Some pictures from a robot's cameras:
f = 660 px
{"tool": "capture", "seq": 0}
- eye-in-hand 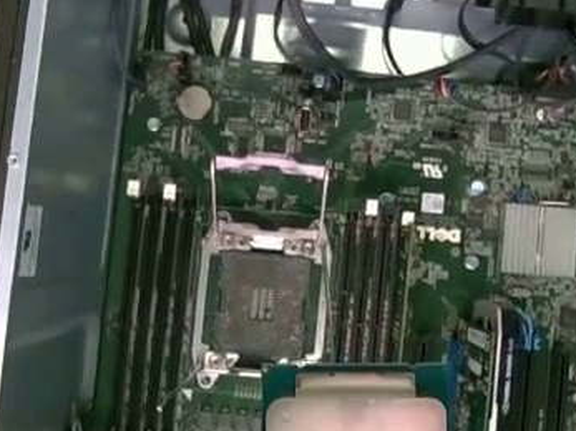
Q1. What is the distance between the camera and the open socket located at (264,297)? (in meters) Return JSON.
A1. {"estimate_m": 0.385}

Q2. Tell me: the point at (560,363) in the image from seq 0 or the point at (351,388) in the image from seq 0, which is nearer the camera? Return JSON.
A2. {"estimate": "point at (351,388) in the image from seq 0"}

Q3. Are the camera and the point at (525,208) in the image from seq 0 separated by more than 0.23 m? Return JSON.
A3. {"estimate": true}

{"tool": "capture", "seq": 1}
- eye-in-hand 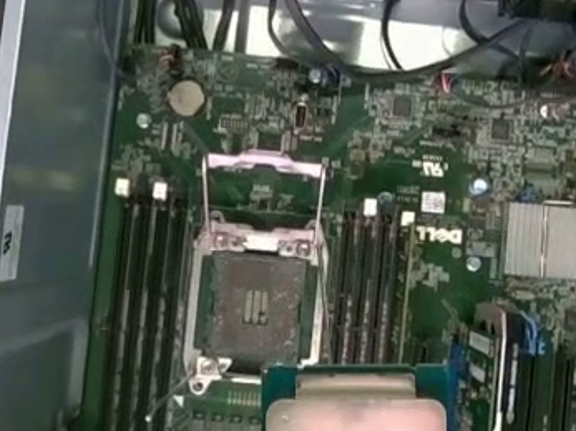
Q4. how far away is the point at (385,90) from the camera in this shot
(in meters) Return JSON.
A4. {"estimate_m": 0.378}

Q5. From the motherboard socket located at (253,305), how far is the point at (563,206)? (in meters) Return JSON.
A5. {"estimate_m": 0.185}

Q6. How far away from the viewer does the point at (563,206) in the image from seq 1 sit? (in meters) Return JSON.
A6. {"estimate_m": 0.367}

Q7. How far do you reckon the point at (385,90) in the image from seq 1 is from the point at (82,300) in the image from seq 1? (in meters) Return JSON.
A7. {"estimate_m": 0.206}

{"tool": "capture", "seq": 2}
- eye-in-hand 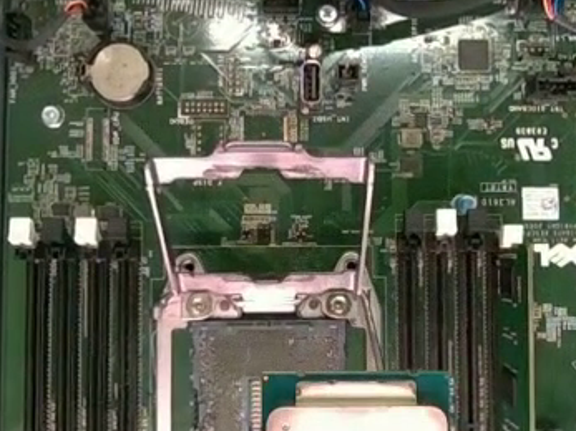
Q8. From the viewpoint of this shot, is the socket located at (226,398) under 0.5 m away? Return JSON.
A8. {"estimate": true}

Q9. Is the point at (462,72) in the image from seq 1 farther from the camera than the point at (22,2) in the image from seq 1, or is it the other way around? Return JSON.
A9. {"estimate": "point at (462,72) in the image from seq 1"}

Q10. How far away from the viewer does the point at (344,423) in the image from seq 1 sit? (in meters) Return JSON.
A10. {"estimate_m": 0.152}

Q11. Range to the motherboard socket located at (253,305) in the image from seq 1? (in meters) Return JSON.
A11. {"estimate_m": 0.372}

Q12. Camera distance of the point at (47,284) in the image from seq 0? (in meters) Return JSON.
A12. {"estimate_m": 0.303}

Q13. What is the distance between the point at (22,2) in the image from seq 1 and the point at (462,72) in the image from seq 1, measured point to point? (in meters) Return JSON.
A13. {"estimate_m": 0.255}

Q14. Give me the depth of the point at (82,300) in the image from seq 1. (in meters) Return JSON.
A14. {"estimate_m": 0.363}

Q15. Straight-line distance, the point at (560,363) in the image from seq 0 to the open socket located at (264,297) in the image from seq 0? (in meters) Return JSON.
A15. {"estimate_m": 0.177}

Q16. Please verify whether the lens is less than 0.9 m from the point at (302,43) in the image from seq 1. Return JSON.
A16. {"estimate": true}

